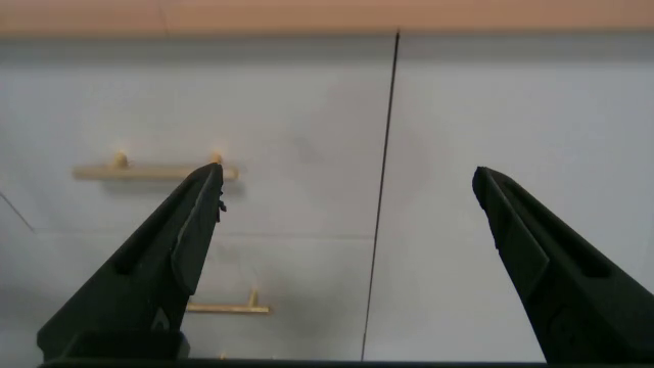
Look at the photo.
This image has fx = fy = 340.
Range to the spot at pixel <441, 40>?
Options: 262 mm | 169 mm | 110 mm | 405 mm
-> 262 mm
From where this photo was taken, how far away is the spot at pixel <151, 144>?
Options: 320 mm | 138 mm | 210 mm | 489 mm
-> 320 mm
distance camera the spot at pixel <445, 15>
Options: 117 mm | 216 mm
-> 216 mm
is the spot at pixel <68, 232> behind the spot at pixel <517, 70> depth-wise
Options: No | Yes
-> Yes
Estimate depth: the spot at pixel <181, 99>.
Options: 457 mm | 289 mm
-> 289 mm
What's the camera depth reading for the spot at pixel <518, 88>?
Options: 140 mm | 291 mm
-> 291 mm
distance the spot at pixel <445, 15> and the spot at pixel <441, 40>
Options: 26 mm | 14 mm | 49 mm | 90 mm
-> 49 mm
